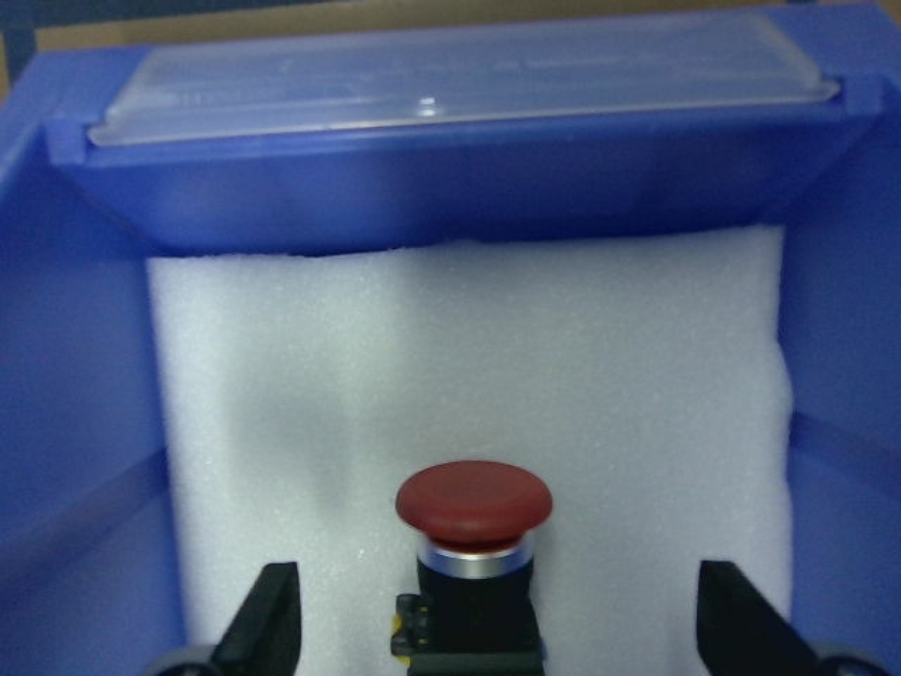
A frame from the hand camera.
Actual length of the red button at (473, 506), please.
My estimate is 1.5 in.
